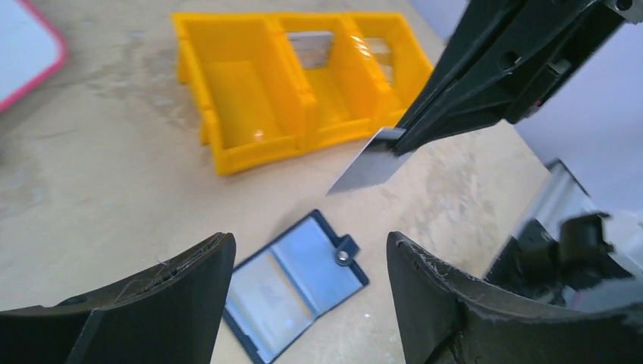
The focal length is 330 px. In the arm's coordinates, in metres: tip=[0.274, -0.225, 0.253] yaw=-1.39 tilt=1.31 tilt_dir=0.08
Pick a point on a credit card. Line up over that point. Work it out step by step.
Credit card: at (368, 161)
Spot straight below the gripper: (233, 300)
Offset right in the image ~ 0.045 m
Offset up in the image ~ 0.061 m
Image right, in the arm's axes = (cos(yaw), sin(yaw)) = (cos(-1.39), sin(-1.39)) = (0.180, -0.984)
Image up, in the arm's axes = (-sin(yaw), cos(yaw)) = (0.984, 0.180)
Move = offset right * image right + offset up * image up = 0.045 * (0.180, -0.984) + 0.061 * (0.984, 0.180) = (0.068, -0.033) m
Goal = tip + move = (0.274, -0.225) + (0.068, -0.033) = (0.342, -0.258) m
Length of the move = sqrt(0.068**2 + (-0.033)**2) = 0.076 m
Lined up to begin with (within 0.02 m)? 0.076 >= 0.02, so no
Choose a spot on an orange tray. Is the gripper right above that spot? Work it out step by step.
Orange tray: at (251, 155)
Spot straight below the gripper: (233, 300)
Offset right in the image ~ -0.005 m (as if seen from straight overhead; perspective puts the point's pixel right of the landing spot)
Offset up in the image ~ 0.153 m
Image right, in the arm's axes = (cos(yaw), sin(yaw)) = (cos(-1.39), sin(-1.39)) = (0.180, -0.984)
Image up, in the arm's axes = (-sin(yaw), cos(yaw)) = (0.984, 0.180)
Move = offset right * image right + offset up * image up = -0.005 * (0.180, -0.984) + 0.153 * (0.984, 0.180) = (0.150, 0.032) m
Goal = tip + move = (0.274, -0.225) + (0.150, 0.032) = (0.424, -0.193) m
Length of the move = sqrt(0.150**2 + 0.032**2) = 0.153 m
Lined up (within 0.02 m)? 0.153 >= 0.02, so no
